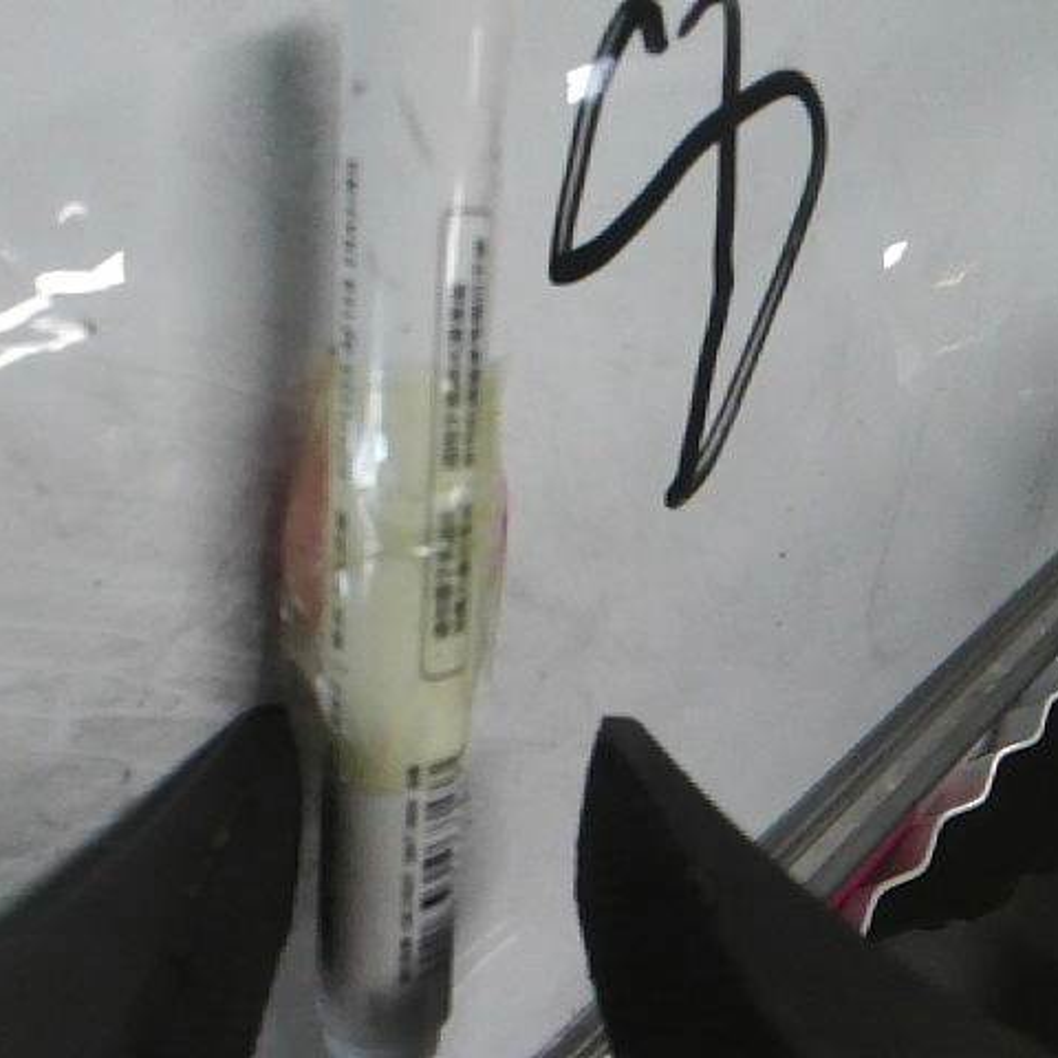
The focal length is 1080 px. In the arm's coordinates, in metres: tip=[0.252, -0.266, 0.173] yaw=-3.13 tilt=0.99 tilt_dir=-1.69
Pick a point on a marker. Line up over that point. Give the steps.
Marker: pixel (415, 534)
Going straight down, the gripper lands at: (434, 793)
Error right in the picture ≈ -0.008 m
Error up in the picture ≈ 0.016 m
Picture right, in the arm's axes = (cos(yaw), sin(yaw)) = (cos(-3.13), sin(-3.13)) = (-1.000, -0.012)
Picture up, in the arm's axes = (-sin(yaw), cos(yaw)) = (0.012, -1.000)
Move = error right · picture right + error up · picture up = -0.008 · (-1.000, -0.012) + 0.016 · (0.012, -1.000) = (0.008, -0.016) m
Target = tip + move = (0.252, -0.266) + (0.008, -0.016) = (0.260, -0.282) m
Length of the move = √(0.008² + (-0.016)²) = 0.018 m
Lined up before moving (within 0.02 m)? 0.018 < 0.02, so yes
